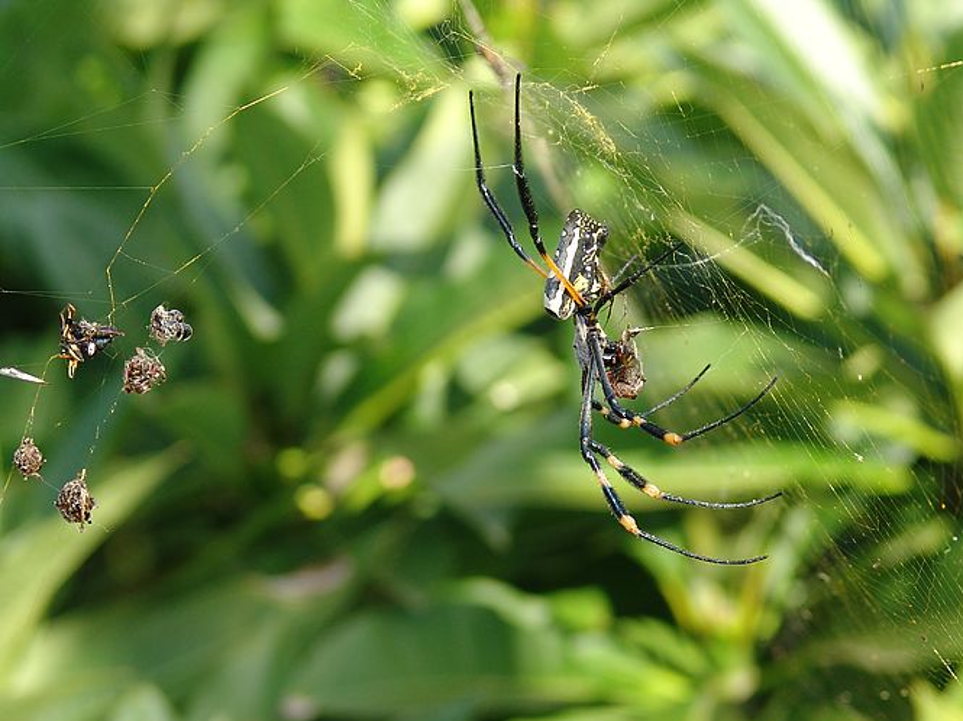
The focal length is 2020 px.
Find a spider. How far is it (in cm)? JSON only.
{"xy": [594, 345], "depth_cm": 39.1}
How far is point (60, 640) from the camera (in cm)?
50.6
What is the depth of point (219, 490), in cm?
53.1
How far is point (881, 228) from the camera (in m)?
0.53
